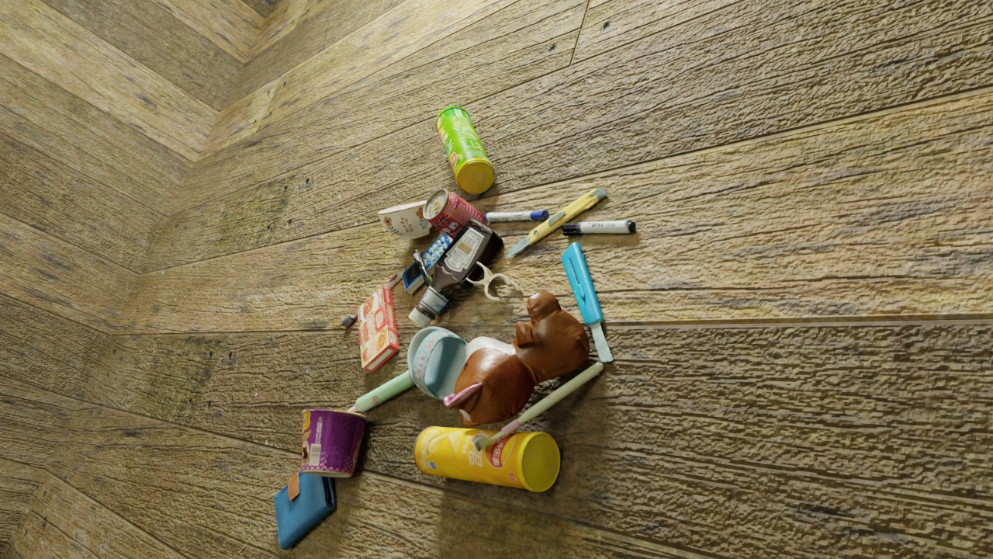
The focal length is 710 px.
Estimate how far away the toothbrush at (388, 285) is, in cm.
136.6
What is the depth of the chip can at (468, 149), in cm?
132.0
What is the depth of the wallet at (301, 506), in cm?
121.1
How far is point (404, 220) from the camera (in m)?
1.295
